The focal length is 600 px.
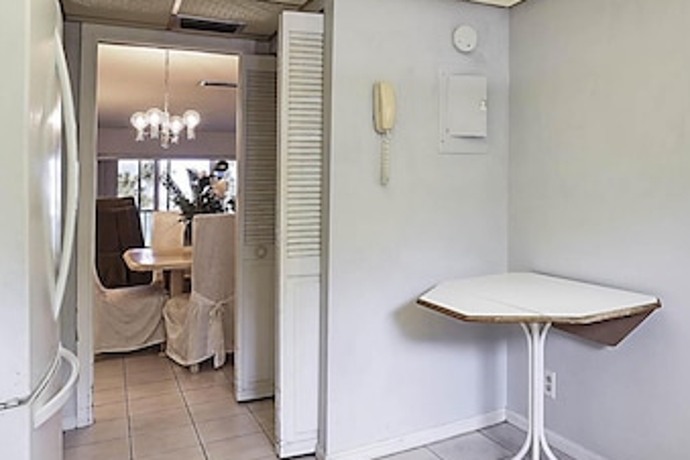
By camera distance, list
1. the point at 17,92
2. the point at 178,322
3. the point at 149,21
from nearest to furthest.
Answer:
the point at 17,92
the point at 149,21
the point at 178,322

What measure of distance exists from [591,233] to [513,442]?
1.13m

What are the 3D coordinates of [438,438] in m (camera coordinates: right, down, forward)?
(0.48, 1.03, 2.98)

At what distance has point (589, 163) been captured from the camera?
2466 millimetres

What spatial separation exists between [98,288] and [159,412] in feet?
4.98

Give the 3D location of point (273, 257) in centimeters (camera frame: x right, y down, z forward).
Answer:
(-41, 16, 382)

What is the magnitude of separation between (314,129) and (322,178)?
0.24m

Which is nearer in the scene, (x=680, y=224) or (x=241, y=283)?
(x=680, y=224)

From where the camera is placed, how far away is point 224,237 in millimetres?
4348

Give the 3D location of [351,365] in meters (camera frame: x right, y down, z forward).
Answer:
(0.05, 0.62, 2.83)

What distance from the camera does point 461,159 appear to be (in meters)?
2.93

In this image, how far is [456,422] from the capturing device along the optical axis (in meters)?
3.03

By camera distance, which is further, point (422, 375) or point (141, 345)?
point (141, 345)

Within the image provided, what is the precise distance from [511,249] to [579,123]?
0.79 metres

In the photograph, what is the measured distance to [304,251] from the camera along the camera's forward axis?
292 cm

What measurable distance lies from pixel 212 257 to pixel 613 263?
2.83 meters

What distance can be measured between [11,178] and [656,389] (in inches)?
85.8

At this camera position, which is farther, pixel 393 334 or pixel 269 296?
pixel 269 296

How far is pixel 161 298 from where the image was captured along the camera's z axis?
4.97m

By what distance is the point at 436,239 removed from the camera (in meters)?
2.91

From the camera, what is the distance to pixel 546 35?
107 inches

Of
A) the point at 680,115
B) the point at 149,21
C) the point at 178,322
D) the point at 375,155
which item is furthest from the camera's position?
the point at 178,322

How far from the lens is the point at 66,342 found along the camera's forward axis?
3.43 m
